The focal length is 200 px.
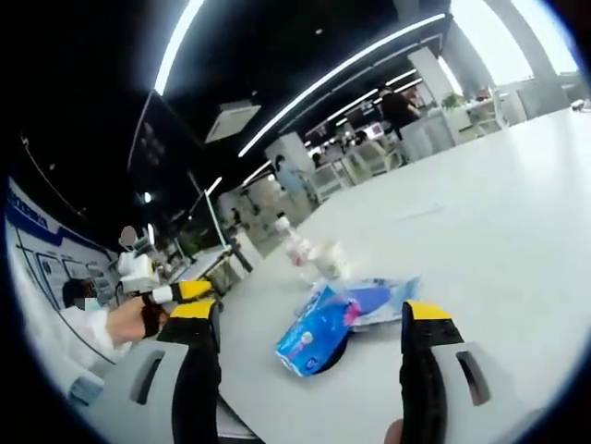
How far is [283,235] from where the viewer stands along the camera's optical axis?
0.44 meters

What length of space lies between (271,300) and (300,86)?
14.518ft

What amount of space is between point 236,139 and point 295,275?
15.414 ft

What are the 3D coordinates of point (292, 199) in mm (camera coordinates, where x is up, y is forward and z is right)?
(353, 4059, -302)

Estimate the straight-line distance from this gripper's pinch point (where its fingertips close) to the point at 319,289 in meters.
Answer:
0.26

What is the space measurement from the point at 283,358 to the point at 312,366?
0.04 meters

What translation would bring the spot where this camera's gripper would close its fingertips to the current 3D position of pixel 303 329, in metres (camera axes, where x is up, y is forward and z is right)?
(-0.113, 0.128, -0.016)

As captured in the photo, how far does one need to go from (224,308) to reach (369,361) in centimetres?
55.6

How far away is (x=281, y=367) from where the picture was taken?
0.26 meters

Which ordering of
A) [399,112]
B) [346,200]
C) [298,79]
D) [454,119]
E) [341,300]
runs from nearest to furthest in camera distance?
[341,300]
[346,200]
[399,112]
[454,119]
[298,79]

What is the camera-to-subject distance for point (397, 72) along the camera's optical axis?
415.0 cm

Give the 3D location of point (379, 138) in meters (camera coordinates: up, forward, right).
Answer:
(1.400, 3.155, 1.297)

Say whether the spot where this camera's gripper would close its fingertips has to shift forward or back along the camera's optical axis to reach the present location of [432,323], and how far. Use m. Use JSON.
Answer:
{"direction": "back", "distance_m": 0.063}

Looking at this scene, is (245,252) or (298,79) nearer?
(245,252)

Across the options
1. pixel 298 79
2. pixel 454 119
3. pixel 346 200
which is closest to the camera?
pixel 346 200

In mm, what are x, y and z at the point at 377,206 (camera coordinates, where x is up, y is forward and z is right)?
(35, 690, 259)

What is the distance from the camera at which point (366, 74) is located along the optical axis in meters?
4.32

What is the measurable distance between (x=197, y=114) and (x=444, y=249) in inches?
140.98

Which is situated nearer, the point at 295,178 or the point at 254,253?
the point at 254,253

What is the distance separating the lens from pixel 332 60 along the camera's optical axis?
3165mm

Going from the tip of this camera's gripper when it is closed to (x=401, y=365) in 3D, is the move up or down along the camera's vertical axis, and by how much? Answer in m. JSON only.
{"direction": "down", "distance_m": 0.124}

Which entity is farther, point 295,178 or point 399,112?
point 295,178

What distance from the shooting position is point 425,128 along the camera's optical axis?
1281 millimetres

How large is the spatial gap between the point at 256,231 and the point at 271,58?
4055 millimetres

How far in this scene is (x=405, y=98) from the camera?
203.6cm

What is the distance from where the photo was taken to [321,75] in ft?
11.47

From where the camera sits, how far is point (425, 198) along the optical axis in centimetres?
52.0
